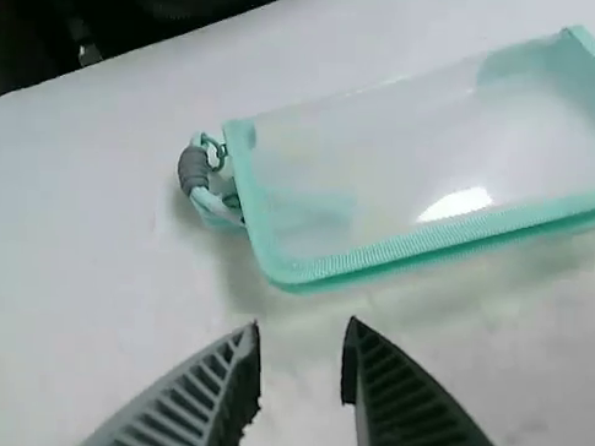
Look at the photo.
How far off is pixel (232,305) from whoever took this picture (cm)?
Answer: around 27.9 cm
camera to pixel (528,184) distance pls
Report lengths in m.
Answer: around 0.286 m
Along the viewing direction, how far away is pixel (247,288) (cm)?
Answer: around 28.5 cm
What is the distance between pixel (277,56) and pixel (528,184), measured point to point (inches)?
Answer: around 8.2 in
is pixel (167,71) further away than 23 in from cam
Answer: nope
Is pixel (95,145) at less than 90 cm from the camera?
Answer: yep
